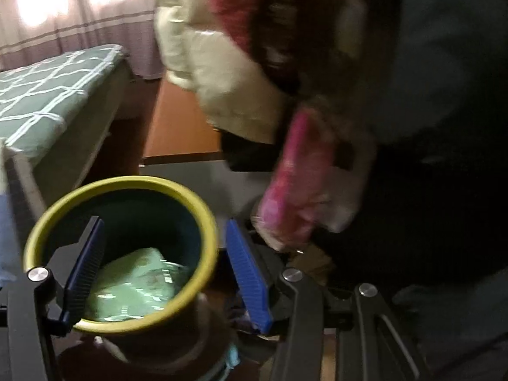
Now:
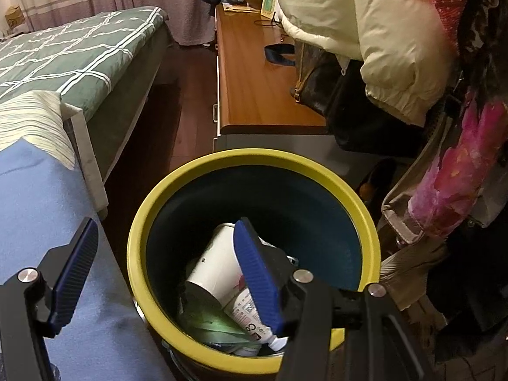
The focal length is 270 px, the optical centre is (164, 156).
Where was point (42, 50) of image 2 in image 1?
[11, 91]
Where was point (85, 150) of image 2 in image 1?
[28, 183]
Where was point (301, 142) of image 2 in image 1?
[216, 167]
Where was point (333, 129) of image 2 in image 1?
[224, 154]
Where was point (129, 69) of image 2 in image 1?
[85, 108]
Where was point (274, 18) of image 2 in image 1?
hidden
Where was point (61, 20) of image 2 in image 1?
[32, 59]
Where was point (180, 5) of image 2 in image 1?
[143, 40]
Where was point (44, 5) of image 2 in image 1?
[16, 43]
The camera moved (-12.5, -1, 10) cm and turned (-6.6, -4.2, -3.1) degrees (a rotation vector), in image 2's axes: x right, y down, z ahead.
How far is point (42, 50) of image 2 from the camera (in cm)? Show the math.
Match in image 1: (11, 91)
Lens distortion: too large to triangulate
Depth by eye ≈ 142.5 cm
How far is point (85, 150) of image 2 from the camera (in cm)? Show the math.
Match in image 1: (28, 183)
Lens distortion: too large to triangulate
Depth by eye ≈ 47.4 cm
